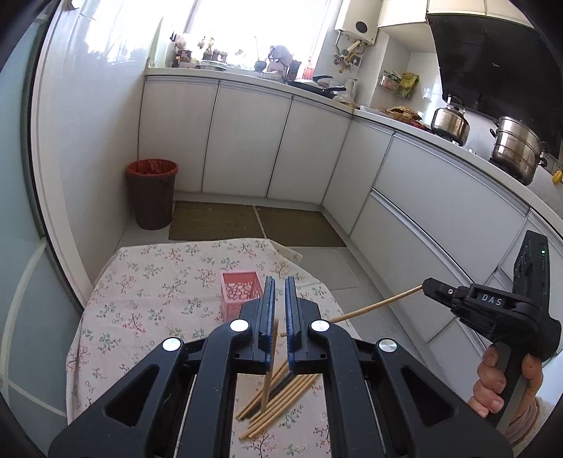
The pink lattice holder at (x=239, y=290) appears at a camera distance of 16.5 inches.
The distance between the lens and point (x=227, y=228) is 43.9 inches.
The camera depth at the brown bin at (x=152, y=193) is 32.9 inches.
